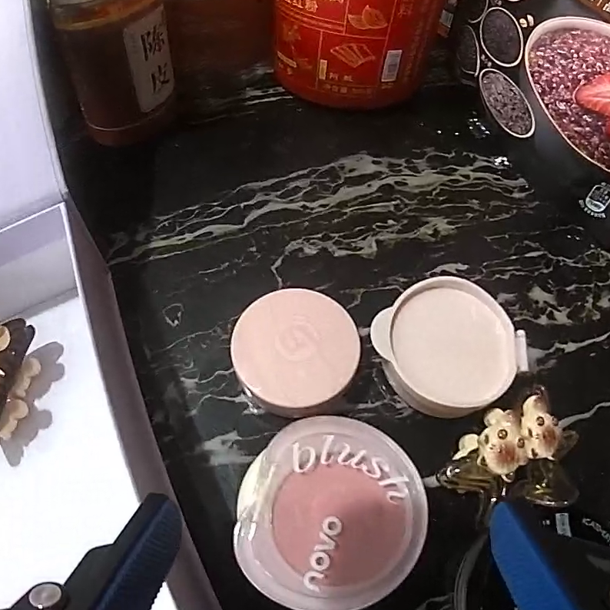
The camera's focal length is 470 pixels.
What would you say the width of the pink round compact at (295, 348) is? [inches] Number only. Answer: 2.0
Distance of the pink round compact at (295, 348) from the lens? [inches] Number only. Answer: 7.2
